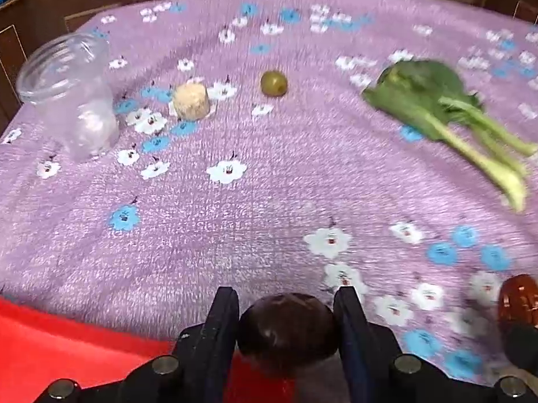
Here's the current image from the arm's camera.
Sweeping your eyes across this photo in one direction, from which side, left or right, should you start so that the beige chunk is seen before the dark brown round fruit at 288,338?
left
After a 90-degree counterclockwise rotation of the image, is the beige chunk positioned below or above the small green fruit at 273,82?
below
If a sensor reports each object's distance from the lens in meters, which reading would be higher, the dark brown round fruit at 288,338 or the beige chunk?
the beige chunk
